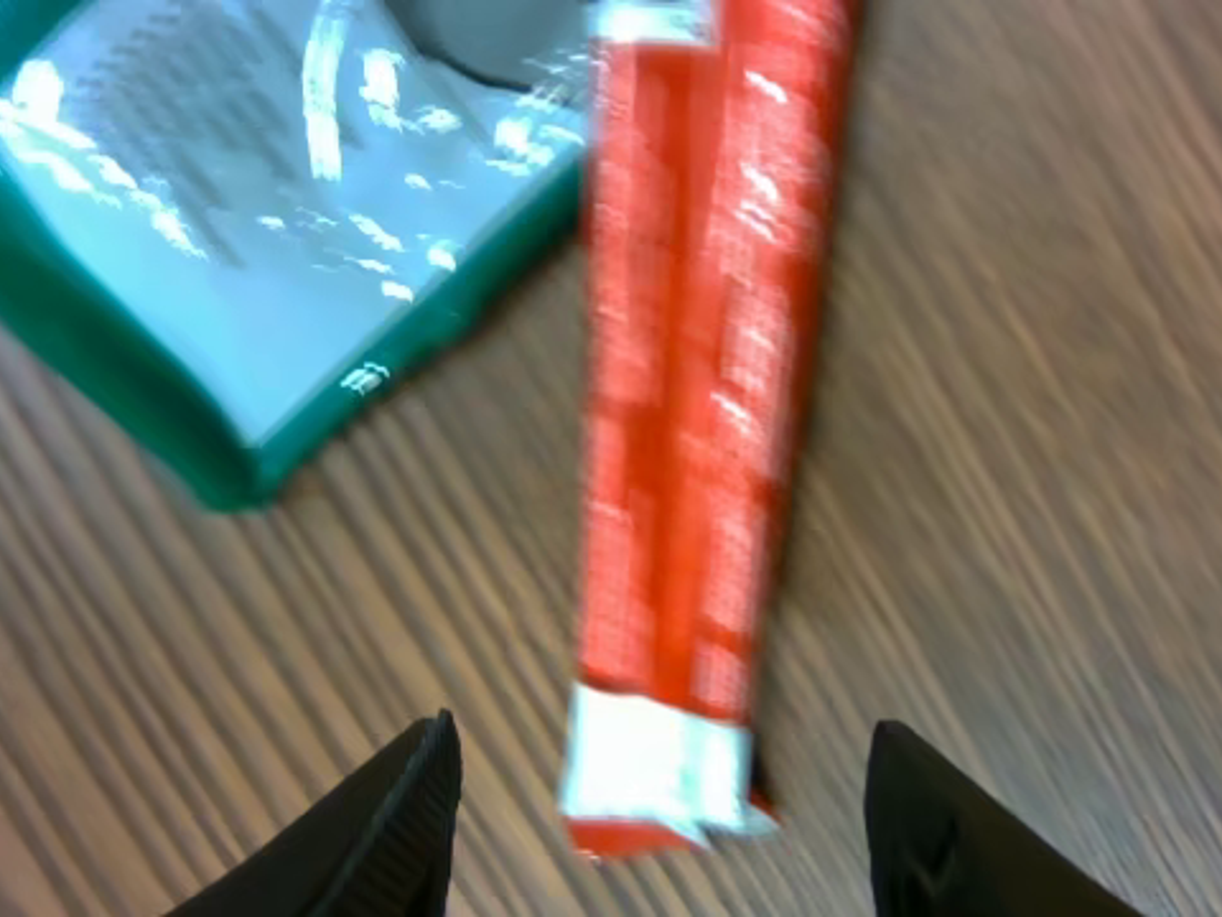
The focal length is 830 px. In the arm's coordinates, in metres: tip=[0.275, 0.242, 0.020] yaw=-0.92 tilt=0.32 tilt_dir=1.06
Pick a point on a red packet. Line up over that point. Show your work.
Red packet: pixel (724, 75)
Where the gripper would land: (679, 690)
Gap right in the picture ≈ 0.005 m
Gap up in the picture ≈ 0.081 m
Picture right, in the arm's axes = (cos(yaw), sin(yaw)) = (cos(-0.92), sin(-0.92)) = (0.606, -0.796)
Picture up, in the arm's axes = (-sin(yaw), cos(yaw)) = (0.796, 0.606)
Move = gap right × picture right + gap up × picture up = 0.005 × (0.606, -0.796) + 0.081 × (0.796, 0.606) = (0.068, 0.045) m
Target = tip + move = (0.275, 0.242) + (0.068, 0.045) = (0.343, 0.287) m
Distance to move = √(0.068² + 0.045²) = 0.082 m
Lined up before the move (within 0.02 m)? 0.082 ≥ 0.02, so no
